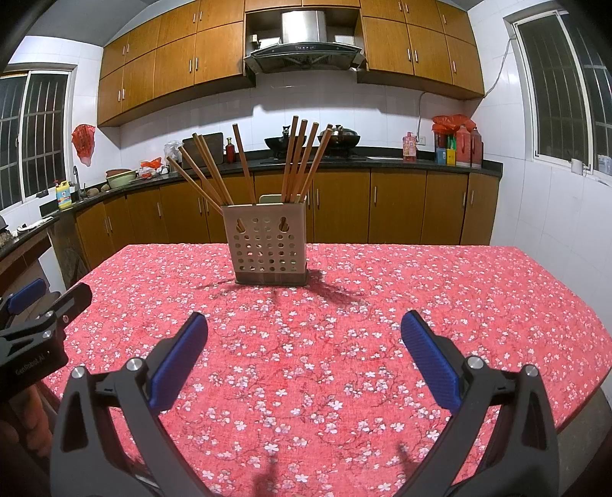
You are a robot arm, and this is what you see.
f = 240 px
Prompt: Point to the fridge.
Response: I don't see any fridge in this image.

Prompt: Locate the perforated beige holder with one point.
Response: [268, 245]

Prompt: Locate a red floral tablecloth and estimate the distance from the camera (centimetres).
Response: [344, 344], 27.1 cm

